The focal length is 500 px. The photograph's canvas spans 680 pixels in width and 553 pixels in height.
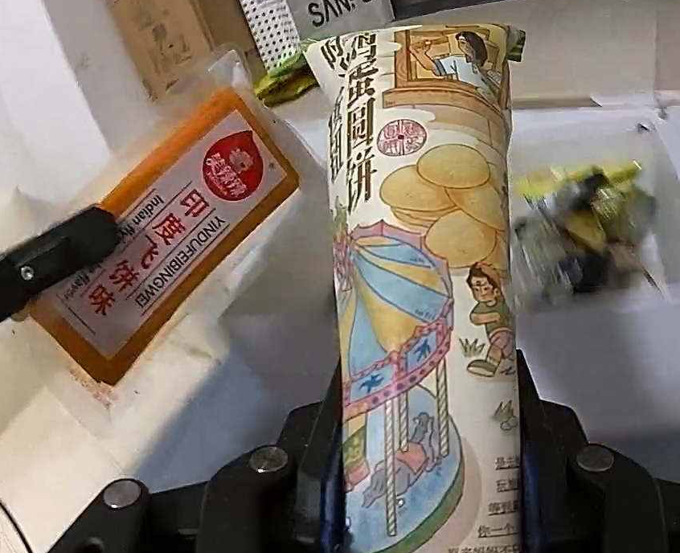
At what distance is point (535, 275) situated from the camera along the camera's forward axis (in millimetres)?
265

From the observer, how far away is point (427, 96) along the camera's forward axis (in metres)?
0.11

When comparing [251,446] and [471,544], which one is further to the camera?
[251,446]

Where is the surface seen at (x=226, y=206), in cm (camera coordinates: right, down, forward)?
(-5.0, -3.0, 21.0)

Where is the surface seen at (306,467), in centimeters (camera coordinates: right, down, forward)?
(-0.7, 3.3, 8.0)

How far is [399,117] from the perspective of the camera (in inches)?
4.25

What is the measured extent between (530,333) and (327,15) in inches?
30.47

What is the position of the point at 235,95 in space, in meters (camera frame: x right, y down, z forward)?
(-0.049, -0.079, 0.206)

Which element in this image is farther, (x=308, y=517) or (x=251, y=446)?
(x=251, y=446)

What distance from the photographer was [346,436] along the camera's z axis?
8.8cm

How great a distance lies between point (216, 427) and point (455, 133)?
0.37 m

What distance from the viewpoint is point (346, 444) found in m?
0.09

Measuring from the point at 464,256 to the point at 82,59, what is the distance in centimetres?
95.4

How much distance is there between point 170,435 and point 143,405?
539mm

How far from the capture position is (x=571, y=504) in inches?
2.66

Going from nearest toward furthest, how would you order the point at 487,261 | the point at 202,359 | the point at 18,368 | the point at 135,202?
the point at 487,261
the point at 135,202
the point at 202,359
the point at 18,368

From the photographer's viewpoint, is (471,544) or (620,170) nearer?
(471,544)

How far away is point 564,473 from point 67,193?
1395 mm

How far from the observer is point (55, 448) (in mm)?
884

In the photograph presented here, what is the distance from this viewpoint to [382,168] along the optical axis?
10.5 cm

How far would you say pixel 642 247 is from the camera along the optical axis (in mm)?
337

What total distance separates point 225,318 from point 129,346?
0.11 meters

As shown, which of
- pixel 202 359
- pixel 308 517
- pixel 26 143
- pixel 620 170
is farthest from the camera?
pixel 26 143
